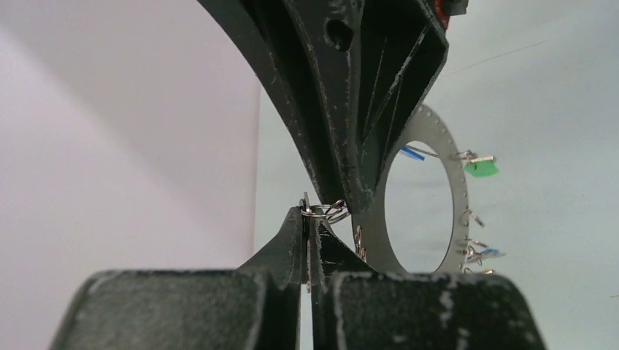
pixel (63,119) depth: 54.4 centimetres
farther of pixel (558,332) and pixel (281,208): pixel (281,208)
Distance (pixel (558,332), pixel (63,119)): 75.7 centimetres
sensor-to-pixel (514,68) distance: 35.4 centimetres
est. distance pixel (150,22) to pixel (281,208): 48.2 centimetres
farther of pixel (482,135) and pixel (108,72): pixel (108,72)
